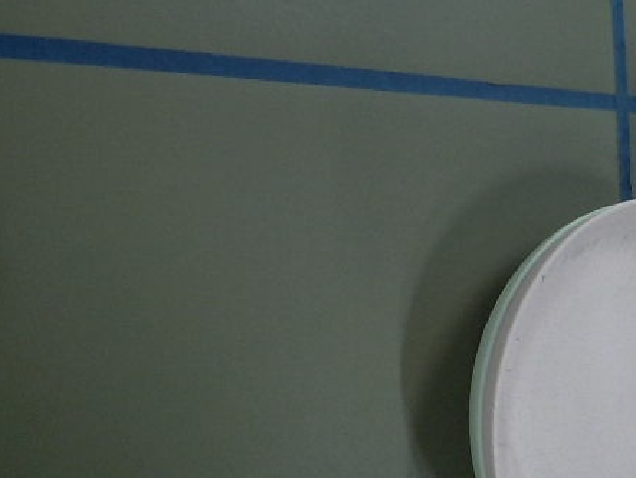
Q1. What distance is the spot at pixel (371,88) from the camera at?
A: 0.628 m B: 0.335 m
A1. B

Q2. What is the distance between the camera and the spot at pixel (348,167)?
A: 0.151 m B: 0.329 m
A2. B

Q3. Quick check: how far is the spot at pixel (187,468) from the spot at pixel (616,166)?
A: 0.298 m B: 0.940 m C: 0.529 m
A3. A

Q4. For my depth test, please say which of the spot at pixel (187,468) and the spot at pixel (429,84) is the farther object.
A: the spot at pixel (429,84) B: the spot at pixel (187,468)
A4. A

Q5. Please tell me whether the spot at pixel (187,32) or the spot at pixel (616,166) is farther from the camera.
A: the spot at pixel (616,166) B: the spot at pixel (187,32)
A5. A

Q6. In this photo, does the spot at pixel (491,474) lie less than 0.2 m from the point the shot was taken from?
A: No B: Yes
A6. A

